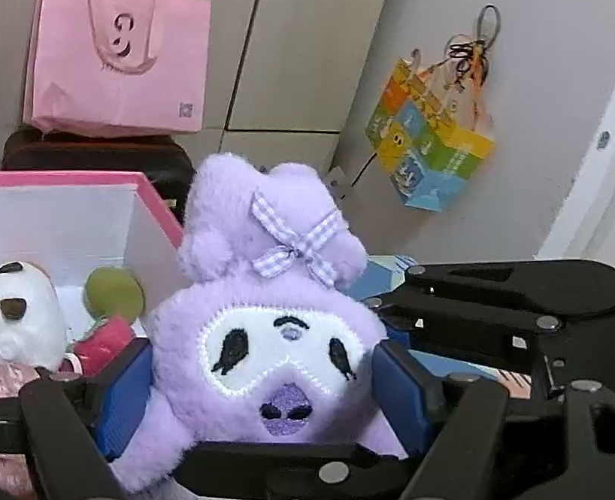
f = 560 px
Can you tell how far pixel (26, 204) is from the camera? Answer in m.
Roughly 0.369 m from the viewpoint.
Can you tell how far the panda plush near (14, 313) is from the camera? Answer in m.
Roughly 0.299 m from the viewpoint.
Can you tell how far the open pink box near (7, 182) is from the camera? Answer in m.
Roughly 0.352 m from the viewpoint.
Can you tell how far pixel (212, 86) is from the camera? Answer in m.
Roughly 1.152 m from the viewpoint.
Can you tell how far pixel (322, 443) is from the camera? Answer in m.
Roughly 0.133 m from the viewpoint.
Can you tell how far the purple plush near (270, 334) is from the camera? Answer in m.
Roughly 0.148 m from the viewpoint.
